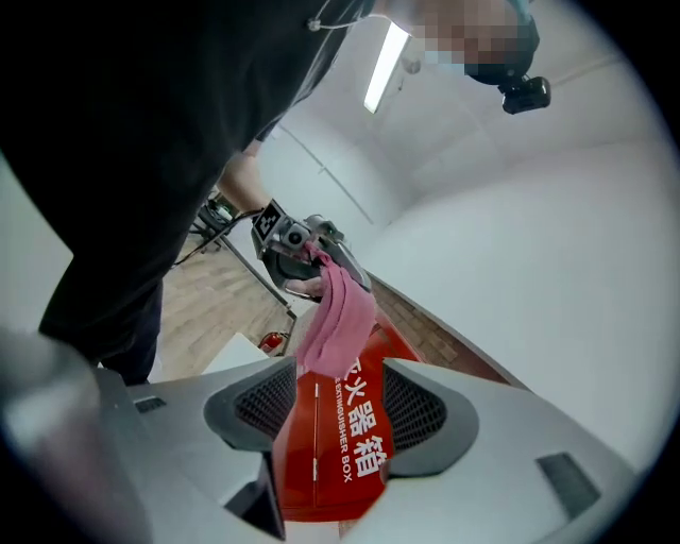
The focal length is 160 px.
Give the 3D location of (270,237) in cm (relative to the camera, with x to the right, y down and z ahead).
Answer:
(-8.4, -5.6, 19.6)

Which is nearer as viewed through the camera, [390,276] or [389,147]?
[390,276]

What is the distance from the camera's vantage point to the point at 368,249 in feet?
7.50

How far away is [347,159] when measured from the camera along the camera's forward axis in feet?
7.49

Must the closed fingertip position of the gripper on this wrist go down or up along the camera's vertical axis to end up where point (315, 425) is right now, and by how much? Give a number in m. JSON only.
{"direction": "down", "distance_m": 0.208}

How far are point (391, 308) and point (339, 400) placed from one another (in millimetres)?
912

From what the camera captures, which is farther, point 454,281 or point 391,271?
point 391,271

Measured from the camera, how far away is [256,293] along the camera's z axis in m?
2.36

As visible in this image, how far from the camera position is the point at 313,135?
2.15m

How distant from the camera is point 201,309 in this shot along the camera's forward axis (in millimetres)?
1297

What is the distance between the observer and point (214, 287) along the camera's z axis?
5.423 feet

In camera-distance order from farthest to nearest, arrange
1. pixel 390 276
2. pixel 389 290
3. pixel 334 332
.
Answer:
pixel 389 290 > pixel 390 276 > pixel 334 332

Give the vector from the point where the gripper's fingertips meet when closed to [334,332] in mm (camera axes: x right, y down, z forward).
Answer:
(6, -2, 49)

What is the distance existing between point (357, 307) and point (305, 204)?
8.664 feet

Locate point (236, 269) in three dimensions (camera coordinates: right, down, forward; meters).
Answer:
(-1.568, -0.179, 2.325)

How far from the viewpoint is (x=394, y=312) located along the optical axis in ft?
3.32

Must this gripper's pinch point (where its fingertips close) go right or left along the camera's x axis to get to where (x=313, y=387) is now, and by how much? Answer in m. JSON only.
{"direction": "left", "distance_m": 0.041}

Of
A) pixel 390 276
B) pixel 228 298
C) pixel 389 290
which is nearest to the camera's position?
pixel 390 276

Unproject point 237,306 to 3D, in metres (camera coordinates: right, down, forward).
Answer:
(-1.205, 0.320, 1.800)

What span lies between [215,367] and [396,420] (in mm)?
599

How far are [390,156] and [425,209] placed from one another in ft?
4.38

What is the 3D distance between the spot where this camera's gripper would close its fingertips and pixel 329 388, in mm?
252

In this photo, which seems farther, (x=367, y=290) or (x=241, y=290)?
(x=241, y=290)

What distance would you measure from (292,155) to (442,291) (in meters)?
2.89

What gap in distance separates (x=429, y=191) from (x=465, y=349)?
258.4 centimetres

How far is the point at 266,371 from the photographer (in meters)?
0.08

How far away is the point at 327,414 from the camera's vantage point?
23.7 centimetres
